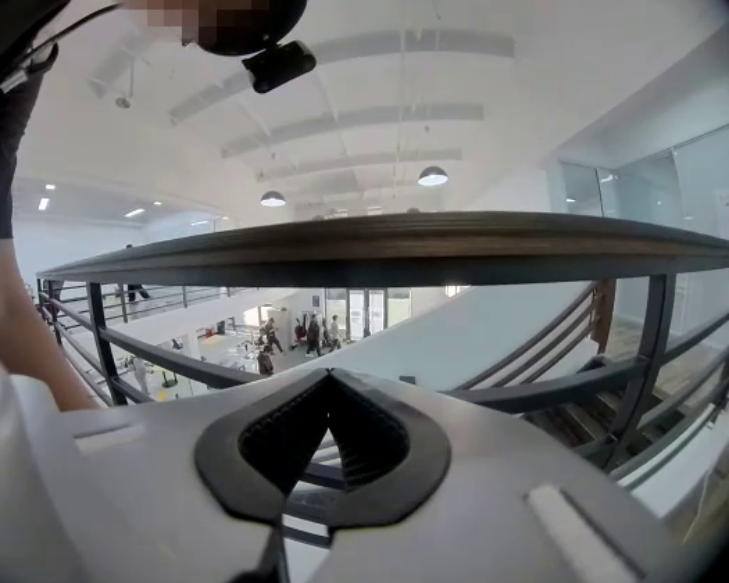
Of pixel (501, 343) and pixel (428, 174), the one in front from the camera's view is pixel (501, 343).
Pixel (454, 143) sits 10.0 feet from the camera.
The camera is separated from pixel (196, 321) by 8.3 feet.
In this image, the depth of pixel (158, 196) is roughly 6.1 feet.
Pixel (199, 185) and pixel (349, 106) sit about 8.5 feet from each other.
Taking depth into account, pixel (501, 343) and pixel (454, 143) are 11.2 feet apart.
The camera sees pixel (199, 185) at a depth of 8.2 feet.
The depth at pixel (349, 106) is 7.3 feet.
